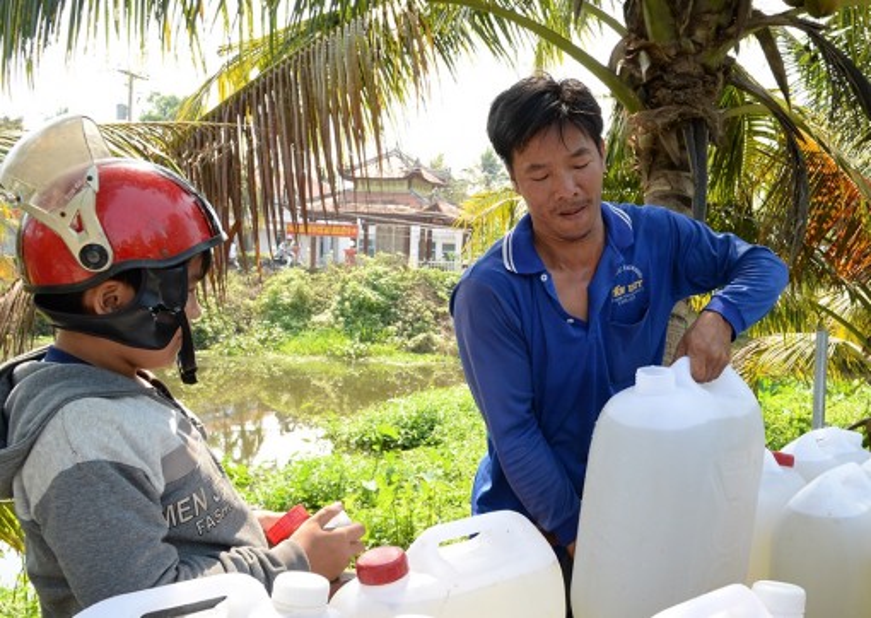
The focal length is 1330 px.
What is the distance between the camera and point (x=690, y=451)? About 1.84 metres from the camera.
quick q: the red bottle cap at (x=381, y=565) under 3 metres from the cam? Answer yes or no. yes
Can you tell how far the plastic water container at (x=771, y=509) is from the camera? About 2.04 metres from the camera.
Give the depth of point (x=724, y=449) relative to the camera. About 1.87 metres.
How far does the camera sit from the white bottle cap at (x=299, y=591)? Roughly 1.54 metres.
